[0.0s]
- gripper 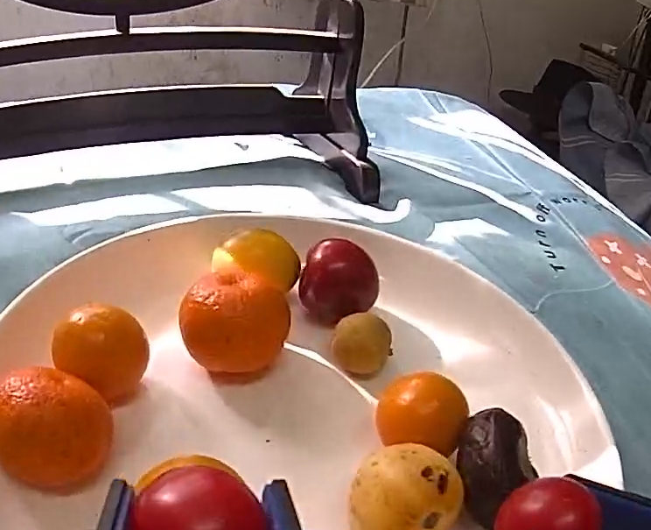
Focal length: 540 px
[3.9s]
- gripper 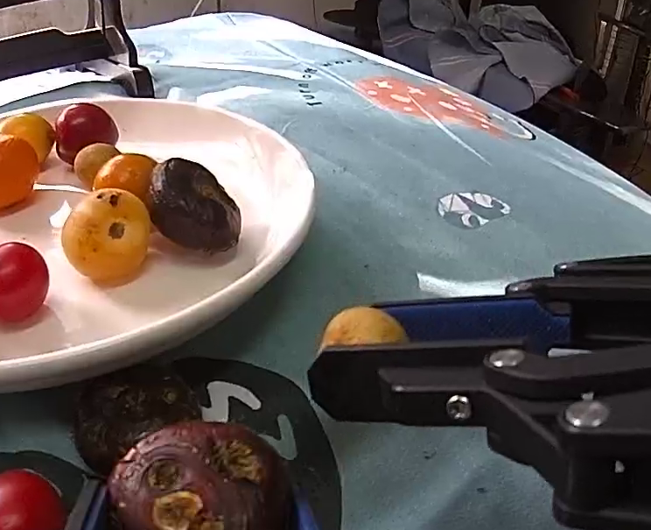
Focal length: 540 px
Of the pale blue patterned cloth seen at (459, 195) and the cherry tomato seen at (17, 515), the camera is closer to the cherry tomato.
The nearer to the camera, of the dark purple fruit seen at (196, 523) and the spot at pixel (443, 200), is the dark purple fruit seen at (196, 523).
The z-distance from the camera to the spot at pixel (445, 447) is 18.4 cm.
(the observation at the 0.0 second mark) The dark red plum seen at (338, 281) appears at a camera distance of 24.9 cm.
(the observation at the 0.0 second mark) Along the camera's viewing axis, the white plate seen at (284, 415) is 21.0 cm out.
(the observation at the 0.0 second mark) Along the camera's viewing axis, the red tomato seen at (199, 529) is 9.3 cm out.
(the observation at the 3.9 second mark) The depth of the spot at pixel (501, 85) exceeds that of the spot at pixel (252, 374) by 81.3 cm.
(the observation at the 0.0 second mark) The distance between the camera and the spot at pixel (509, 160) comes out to 52.5 cm.
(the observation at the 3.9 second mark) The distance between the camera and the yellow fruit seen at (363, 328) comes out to 13.3 cm.
